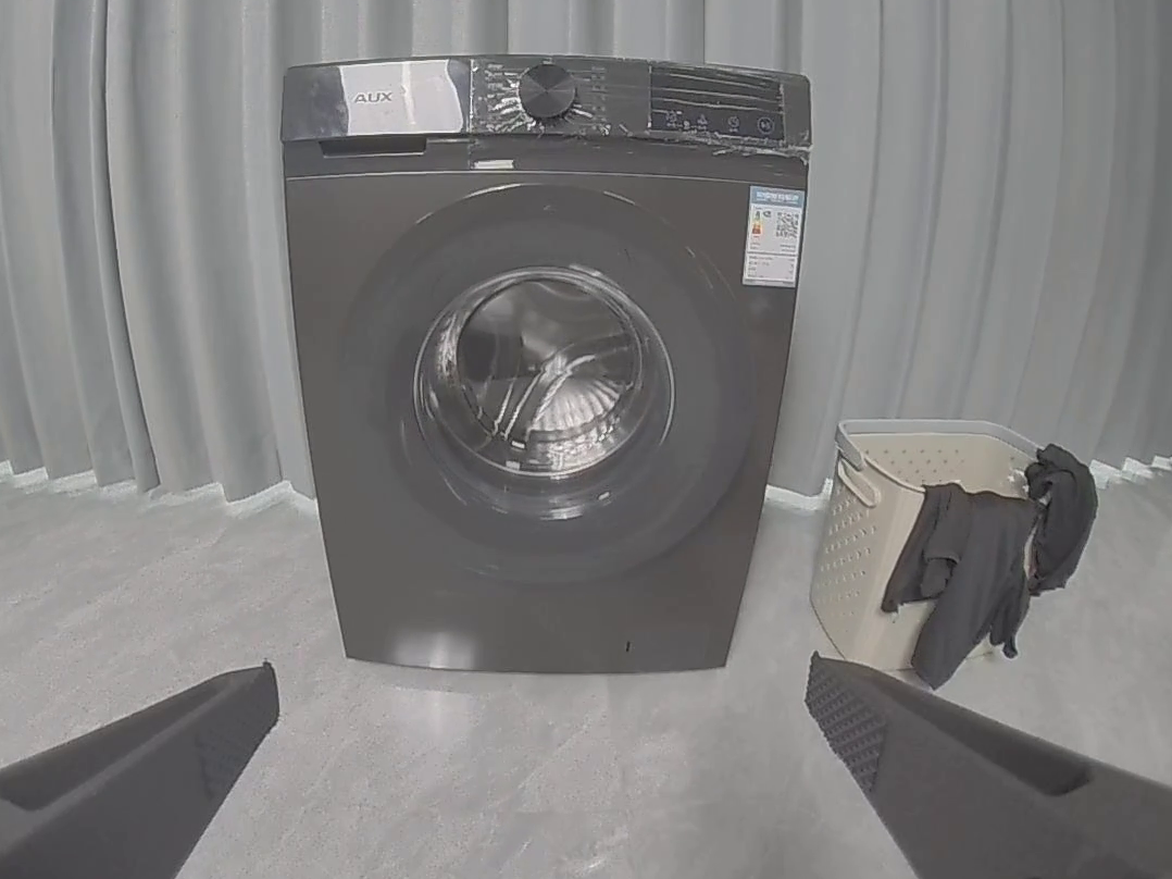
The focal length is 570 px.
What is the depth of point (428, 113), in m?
0.546
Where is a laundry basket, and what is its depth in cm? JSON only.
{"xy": [852, 542], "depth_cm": 79.2}
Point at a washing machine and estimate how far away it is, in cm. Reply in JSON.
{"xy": [548, 258], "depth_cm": 59.0}
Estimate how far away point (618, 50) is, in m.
1.012
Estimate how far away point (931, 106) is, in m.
0.990
